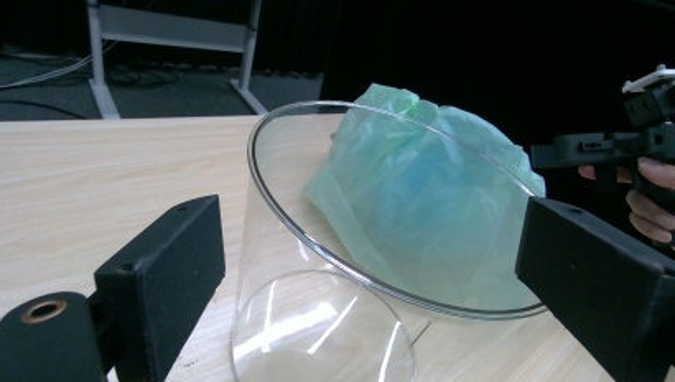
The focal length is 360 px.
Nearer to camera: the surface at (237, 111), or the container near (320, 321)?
The container near (320, 321).
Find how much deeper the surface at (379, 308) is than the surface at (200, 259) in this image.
4.6 centimetres.
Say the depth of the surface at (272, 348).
16.5 centimetres.
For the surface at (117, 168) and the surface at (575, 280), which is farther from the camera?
The surface at (117, 168).
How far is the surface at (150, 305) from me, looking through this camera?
6.1 centimetres.
